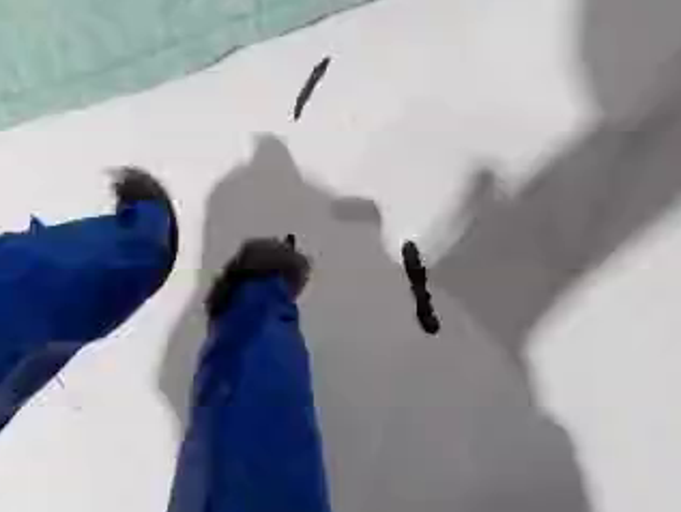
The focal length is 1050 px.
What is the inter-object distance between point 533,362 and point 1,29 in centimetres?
12.8

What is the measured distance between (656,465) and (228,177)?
0.301 feet

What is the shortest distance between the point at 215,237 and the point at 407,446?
0.054 metres

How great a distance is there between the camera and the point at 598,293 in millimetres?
180

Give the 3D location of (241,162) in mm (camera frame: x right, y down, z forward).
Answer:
(-19, -18, 203)

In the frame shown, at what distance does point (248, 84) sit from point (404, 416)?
0.069 m

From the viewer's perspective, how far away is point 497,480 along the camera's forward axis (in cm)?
18.7

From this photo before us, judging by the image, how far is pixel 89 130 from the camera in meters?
0.215

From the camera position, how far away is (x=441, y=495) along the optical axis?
191 mm

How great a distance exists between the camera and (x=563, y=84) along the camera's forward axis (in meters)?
0.181

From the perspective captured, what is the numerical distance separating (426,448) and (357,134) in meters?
0.058

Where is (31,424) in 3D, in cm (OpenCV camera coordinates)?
(-6.8, 3.7, 22.5)

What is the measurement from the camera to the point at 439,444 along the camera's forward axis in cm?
19.0

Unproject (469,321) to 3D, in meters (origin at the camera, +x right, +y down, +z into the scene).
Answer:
(0.022, 0.012, 0.188)

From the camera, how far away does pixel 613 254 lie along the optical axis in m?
0.179

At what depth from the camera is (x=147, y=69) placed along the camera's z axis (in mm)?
207

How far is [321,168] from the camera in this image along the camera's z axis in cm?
19.7

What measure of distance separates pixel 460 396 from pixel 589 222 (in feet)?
0.120
